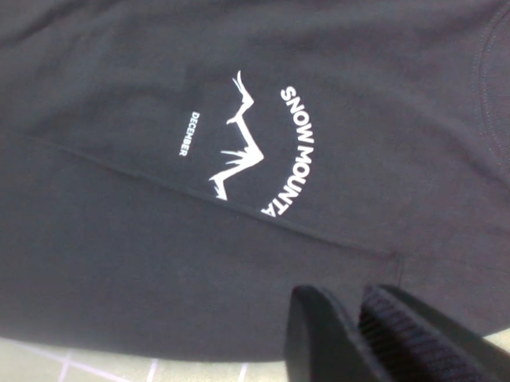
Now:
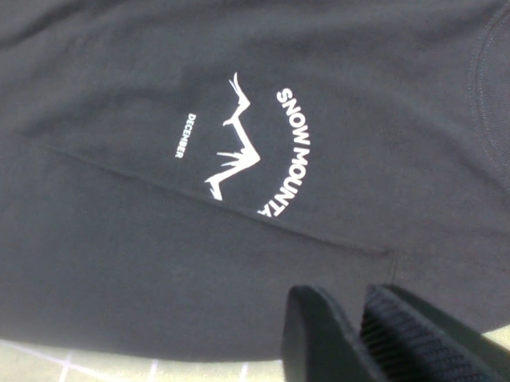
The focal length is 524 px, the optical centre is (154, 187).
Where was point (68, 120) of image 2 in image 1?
[71, 117]
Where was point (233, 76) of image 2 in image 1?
[236, 74]
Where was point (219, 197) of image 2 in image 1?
[224, 196]
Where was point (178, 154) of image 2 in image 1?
[182, 152]
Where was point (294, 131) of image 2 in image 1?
[298, 129]
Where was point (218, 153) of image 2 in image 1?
[222, 151]
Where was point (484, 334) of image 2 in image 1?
[485, 336]
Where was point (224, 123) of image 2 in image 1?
[228, 121]
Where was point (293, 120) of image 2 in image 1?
[297, 118]
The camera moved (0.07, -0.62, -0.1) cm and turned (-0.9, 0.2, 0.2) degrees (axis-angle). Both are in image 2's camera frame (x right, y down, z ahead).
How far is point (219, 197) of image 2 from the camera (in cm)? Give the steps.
Same point in image 1: (224, 196)
Lens distortion: small
With the camera's turn undone = (224, 196) rotated by (0.9, -0.2, -0.2) degrees = (222, 188)
Parallax in y = 188 - 197 = -9 px, too small to triangulate
Depth by eye ≈ 31.3 cm
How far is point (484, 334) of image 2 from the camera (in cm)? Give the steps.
Same point in image 1: (485, 336)
Lens distortion: small
With the camera's turn undone = (485, 336) rotated by (0.9, -0.2, -0.2) degrees = (482, 326)
Parallax in y = 326 - 334 = -8 px, too small to triangulate
Depth by eye ≈ 29.0 cm
